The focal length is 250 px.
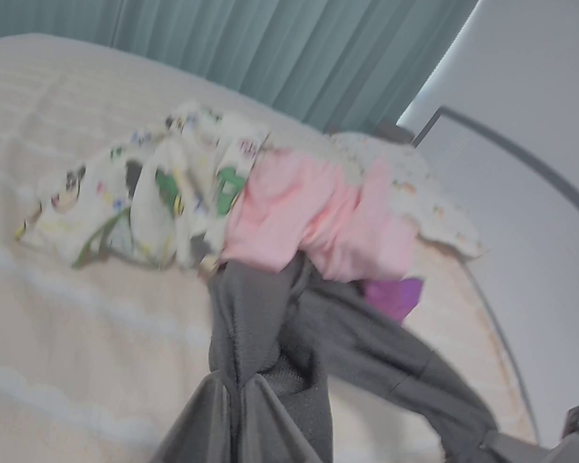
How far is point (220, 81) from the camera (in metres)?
1.244

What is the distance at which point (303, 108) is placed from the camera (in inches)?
55.63

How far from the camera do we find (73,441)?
72 mm

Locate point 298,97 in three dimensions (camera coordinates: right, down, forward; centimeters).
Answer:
(8.0, -77.8, 136.2)

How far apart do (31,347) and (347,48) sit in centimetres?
163.2

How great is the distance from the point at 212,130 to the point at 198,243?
13.5 centimetres

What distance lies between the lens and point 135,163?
0.648 ft

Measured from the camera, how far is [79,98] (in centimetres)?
30.9

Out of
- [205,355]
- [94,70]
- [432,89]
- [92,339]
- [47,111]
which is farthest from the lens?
[432,89]

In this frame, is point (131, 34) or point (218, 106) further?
point (131, 34)

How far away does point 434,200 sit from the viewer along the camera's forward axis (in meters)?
0.720

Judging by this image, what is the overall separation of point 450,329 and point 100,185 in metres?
0.598

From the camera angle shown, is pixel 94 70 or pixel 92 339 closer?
pixel 92 339

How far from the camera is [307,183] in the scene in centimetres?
24.7

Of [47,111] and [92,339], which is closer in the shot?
[92,339]

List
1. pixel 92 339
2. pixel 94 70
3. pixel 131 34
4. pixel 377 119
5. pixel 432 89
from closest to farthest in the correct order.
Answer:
pixel 92 339 → pixel 94 70 → pixel 131 34 → pixel 432 89 → pixel 377 119

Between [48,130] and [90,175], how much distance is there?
190 mm

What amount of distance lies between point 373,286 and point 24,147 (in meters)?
0.465

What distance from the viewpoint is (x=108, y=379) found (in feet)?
0.357

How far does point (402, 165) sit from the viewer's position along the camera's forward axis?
90.7 centimetres

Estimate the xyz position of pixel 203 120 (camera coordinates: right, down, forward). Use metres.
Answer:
(-0.091, -0.126, 0.251)

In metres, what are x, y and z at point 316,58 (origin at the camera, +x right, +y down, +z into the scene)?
(0.189, -0.949, 1.227)

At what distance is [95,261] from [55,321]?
0.059 meters
